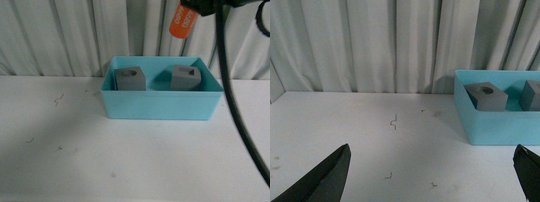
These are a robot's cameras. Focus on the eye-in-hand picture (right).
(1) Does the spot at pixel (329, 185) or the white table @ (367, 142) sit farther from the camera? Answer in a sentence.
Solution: Of the spot at pixel (329, 185) and the white table @ (367, 142), the more remote from the camera is the white table @ (367, 142).
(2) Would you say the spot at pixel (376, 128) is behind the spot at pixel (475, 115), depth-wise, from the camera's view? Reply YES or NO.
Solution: YES
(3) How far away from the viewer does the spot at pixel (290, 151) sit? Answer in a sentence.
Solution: The camera is separated from the spot at pixel (290, 151) by 46.5 centimeters.
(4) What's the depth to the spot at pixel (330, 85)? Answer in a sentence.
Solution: Along the camera's viewing axis, the spot at pixel (330, 85) is 67.9 centimeters out.
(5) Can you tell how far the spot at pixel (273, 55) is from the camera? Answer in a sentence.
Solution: The range from the camera to the spot at pixel (273, 55) is 62.1 centimeters.
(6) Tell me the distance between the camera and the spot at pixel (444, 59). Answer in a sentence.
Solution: In camera coordinates, the spot at pixel (444, 59) has a depth of 60.9 centimeters.
